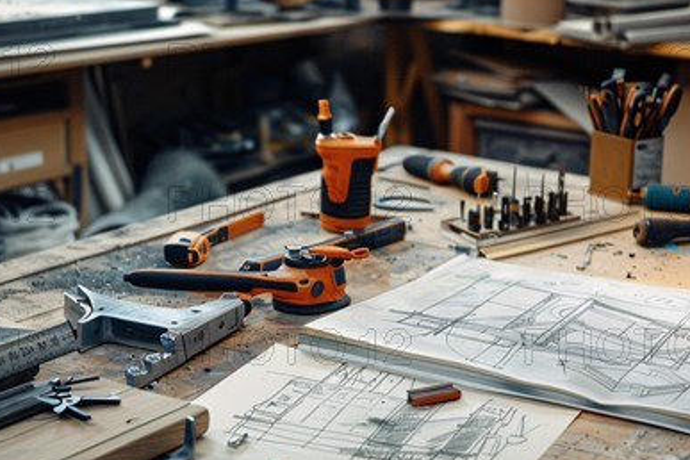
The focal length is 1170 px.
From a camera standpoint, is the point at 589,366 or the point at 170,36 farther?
the point at 170,36

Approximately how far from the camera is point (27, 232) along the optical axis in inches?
124

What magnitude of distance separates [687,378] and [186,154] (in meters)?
2.63

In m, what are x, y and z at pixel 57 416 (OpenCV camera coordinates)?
(-0.31, 0.20, 1.26)

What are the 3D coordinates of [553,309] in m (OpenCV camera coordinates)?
(0.29, 0.11, 1.61)

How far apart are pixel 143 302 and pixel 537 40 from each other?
2.33 metres

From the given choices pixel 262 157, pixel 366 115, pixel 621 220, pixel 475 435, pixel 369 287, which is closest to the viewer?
pixel 475 435

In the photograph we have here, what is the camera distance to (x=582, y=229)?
199 cm

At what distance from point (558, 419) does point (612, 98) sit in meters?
0.97

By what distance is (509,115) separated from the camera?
392cm

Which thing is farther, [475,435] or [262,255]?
[262,255]

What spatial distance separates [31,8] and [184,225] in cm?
149

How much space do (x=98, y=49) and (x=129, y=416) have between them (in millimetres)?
2059

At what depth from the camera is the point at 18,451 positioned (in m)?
1.18

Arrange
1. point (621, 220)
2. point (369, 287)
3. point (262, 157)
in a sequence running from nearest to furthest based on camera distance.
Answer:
point (369, 287) < point (621, 220) < point (262, 157)

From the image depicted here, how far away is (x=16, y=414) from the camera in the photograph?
125 cm

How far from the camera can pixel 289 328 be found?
1.58 metres

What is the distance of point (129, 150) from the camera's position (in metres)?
4.18

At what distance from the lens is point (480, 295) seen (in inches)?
65.4

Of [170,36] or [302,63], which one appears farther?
[302,63]

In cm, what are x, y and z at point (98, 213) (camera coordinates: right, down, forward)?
(-80, -5, 379)

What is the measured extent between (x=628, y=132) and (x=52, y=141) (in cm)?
175

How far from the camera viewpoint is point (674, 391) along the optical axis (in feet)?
4.43
